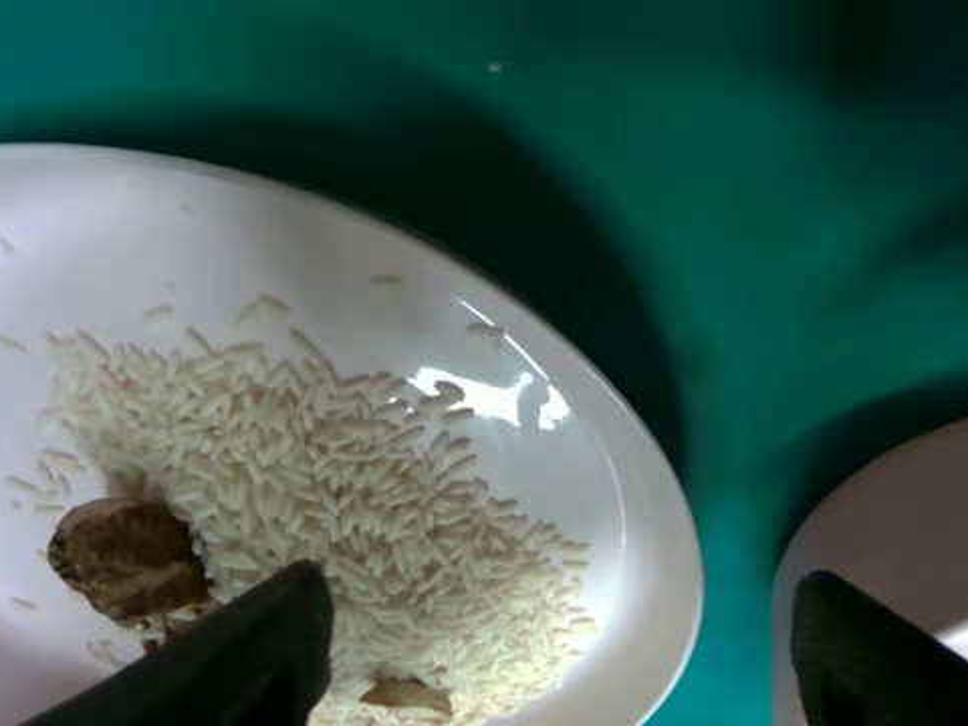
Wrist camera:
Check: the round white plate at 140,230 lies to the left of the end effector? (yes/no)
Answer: yes
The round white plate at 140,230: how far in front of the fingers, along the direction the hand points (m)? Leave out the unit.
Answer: 0.032
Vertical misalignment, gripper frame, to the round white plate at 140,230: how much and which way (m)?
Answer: up: 0.046
